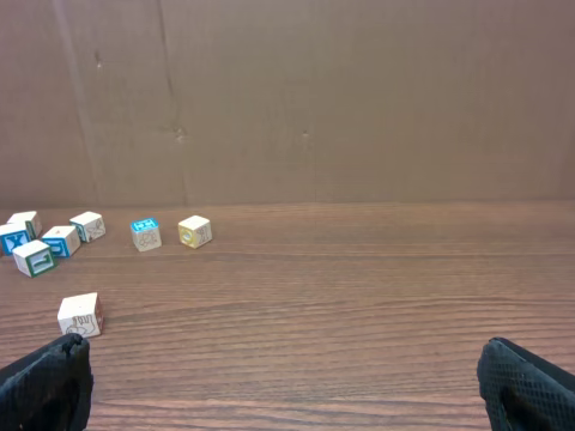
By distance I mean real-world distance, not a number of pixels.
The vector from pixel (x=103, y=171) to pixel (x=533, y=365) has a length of 0.658 meters.
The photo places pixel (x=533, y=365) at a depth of 0.075 meters.
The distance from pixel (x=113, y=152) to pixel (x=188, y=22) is 0.231 meters.
